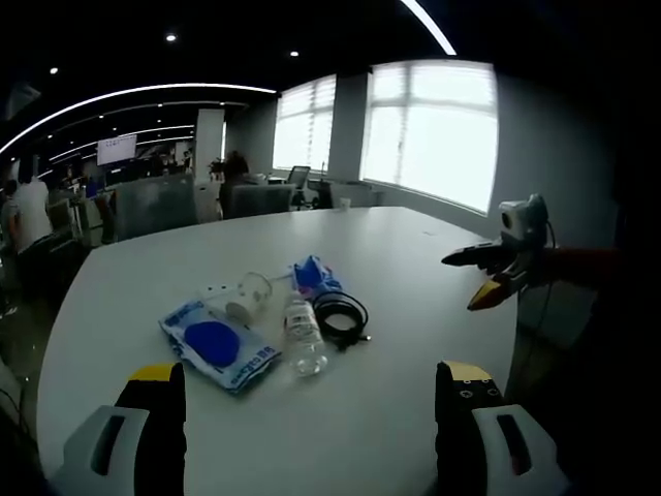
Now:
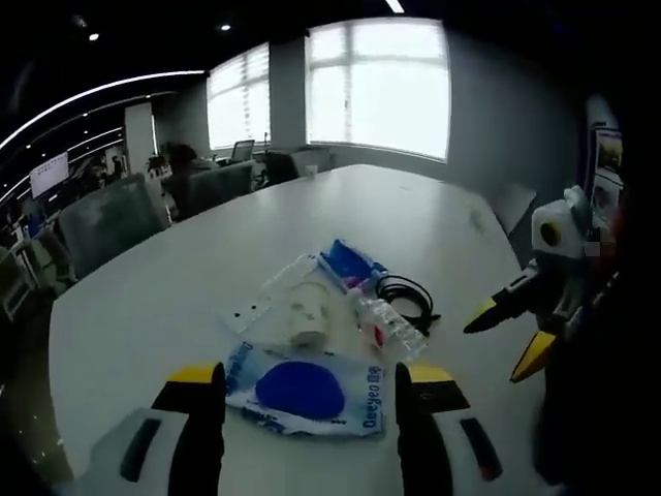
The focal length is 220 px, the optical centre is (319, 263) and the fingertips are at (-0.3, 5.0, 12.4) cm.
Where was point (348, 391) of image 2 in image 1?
[240, 355]
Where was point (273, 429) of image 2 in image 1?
[177, 352]
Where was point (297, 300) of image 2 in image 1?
[242, 282]
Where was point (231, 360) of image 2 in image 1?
[184, 306]
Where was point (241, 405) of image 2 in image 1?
[170, 333]
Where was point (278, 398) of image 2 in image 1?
[194, 339]
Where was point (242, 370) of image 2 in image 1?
[186, 315]
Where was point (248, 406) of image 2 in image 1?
[174, 335]
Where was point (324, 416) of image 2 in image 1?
[213, 363]
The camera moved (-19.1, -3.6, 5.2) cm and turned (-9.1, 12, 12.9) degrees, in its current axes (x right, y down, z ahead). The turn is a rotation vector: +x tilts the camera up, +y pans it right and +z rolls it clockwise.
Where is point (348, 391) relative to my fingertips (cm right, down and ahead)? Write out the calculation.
In image 1: (240, 355)
Lens distortion: too large to triangulate
Depth: about 24.5 cm
Right of the camera: about 3.7 cm
Down from the camera: about 16.2 cm
From the fingertips = (right, down, depth) - fingertips = (3.7, 16.2, 24.5) - (-0.3, 5.0, 12.4) = (4.0, 11.2, 12.1) cm
Would closing now pinch that exact spot? no
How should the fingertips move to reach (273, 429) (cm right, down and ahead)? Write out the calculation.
In image 1: (177, 352)
Lens distortion: too large to triangulate
Depth: about 19.4 cm
Right of the camera: about -5.3 cm
Down from the camera: about 18.9 cm
From the fingertips = (right, down, depth) - fingertips = (-5.3, 18.9, 19.4) - (-0.3, 5.0, 12.4) = (-5.0, 13.9, 7.0) cm
Would closing now pinch that exact spot? no
